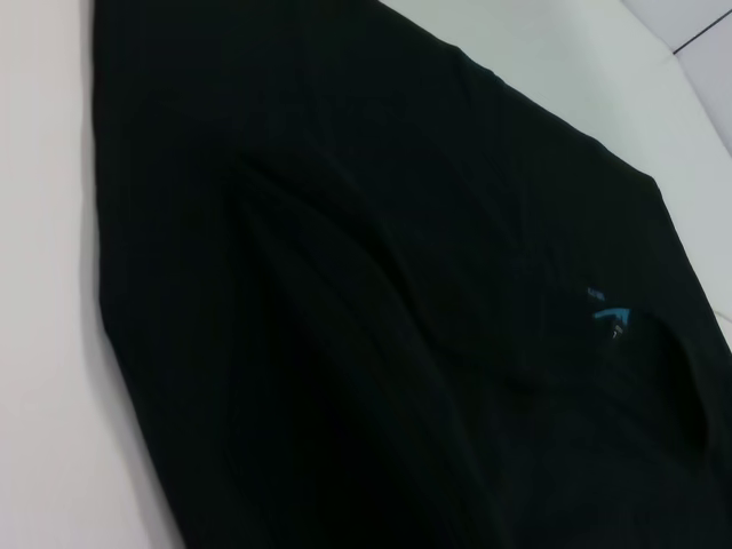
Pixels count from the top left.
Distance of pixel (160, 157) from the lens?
24.0cm.
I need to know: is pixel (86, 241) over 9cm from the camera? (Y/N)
Y.
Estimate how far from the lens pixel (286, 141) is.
29.0cm.
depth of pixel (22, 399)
17.2cm.
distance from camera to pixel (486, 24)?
55.5cm.
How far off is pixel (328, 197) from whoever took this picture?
28.6cm.
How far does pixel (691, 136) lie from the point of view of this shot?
84.2cm.
